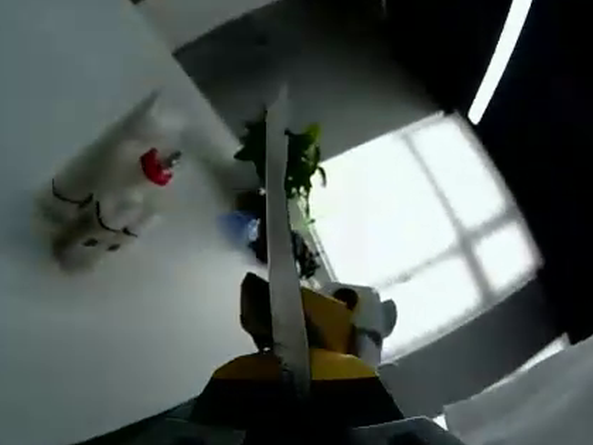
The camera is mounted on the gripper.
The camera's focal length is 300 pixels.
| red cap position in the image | (153, 166) |
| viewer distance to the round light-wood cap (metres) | not found |
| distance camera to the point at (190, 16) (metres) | 2.1 |
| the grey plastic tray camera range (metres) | not visible |
